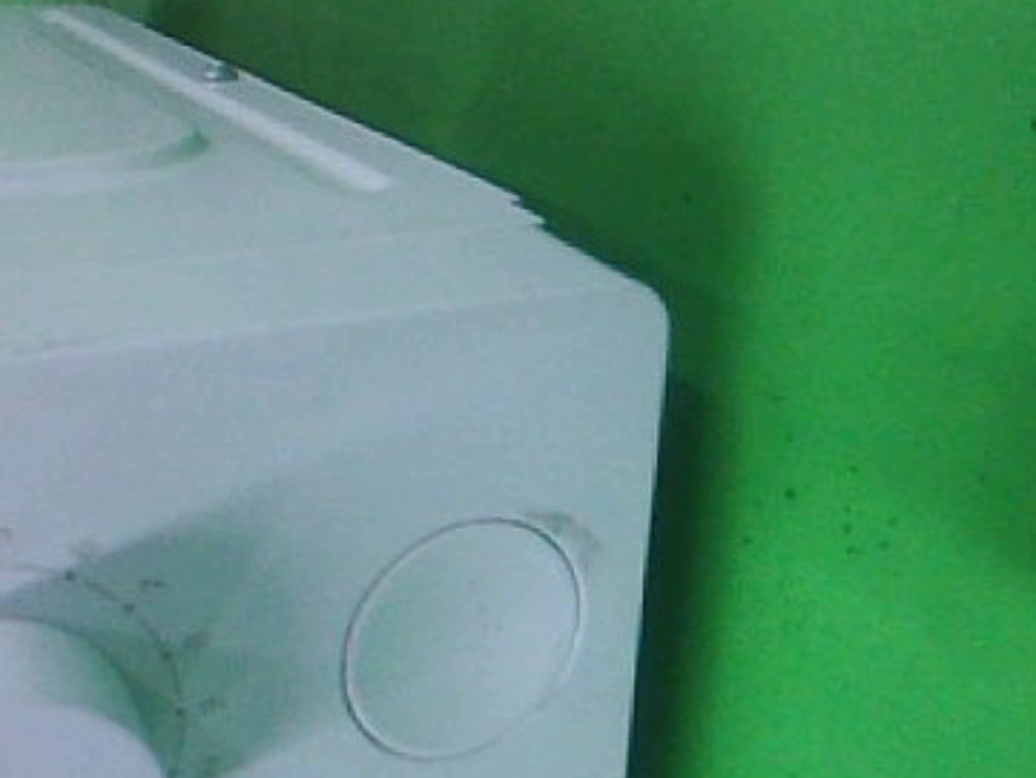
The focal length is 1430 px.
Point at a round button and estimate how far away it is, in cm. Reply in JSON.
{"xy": [469, 635], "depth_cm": 17.9}
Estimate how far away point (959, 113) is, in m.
0.146
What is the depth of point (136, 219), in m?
0.191
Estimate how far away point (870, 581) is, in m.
0.168
